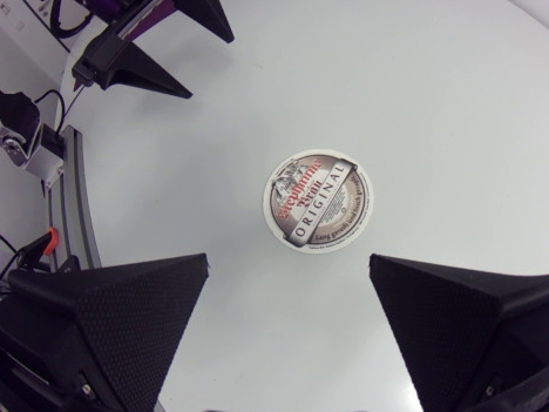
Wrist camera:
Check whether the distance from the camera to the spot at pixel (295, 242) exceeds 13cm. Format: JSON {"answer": true}
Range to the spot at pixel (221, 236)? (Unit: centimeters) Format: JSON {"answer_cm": 25.5}
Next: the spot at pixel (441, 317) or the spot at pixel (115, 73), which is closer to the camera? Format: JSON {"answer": "spot at pixel (441, 317)"}
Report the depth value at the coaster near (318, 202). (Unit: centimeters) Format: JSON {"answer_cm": 23.8}
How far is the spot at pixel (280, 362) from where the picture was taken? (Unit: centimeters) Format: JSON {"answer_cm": 20.2}
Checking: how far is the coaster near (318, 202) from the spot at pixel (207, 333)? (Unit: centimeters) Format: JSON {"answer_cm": 16.2}
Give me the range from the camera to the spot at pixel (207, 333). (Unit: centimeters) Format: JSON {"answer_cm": 22.7}
